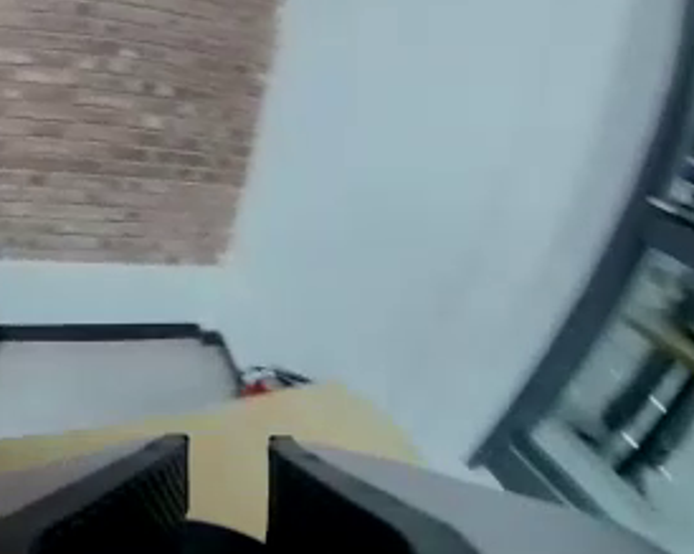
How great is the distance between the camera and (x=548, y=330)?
30.59 inches

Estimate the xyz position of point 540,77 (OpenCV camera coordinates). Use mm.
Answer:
(311, -292, 550)

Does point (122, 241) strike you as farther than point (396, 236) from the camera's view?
Yes

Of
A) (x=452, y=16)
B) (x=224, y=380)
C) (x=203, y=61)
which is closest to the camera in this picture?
(x=452, y=16)

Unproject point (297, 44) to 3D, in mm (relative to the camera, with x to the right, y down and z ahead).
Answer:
(-125, -757, 1124)

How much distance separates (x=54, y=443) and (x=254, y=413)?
0.220 meters

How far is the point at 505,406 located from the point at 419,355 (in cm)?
27.0

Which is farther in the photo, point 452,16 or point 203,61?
point 203,61

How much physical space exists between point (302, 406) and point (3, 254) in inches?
50.25

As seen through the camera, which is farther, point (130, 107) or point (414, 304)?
point (130, 107)

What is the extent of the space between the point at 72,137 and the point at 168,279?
0.686m

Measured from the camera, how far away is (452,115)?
2.263 feet

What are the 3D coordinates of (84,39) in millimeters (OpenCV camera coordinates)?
(-785, -769, 882)

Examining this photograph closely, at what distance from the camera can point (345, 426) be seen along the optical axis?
46.0 cm

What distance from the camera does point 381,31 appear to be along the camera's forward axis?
82.5cm

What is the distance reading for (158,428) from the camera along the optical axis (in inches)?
13.93

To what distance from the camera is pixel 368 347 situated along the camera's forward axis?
0.885 meters

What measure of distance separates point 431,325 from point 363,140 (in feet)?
1.485

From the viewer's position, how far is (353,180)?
3.058 ft

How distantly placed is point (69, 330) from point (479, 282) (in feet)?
4.775

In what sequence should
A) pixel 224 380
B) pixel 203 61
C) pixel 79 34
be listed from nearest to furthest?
pixel 79 34
pixel 203 61
pixel 224 380

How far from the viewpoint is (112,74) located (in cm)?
99.0

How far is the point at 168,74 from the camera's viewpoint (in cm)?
110.0
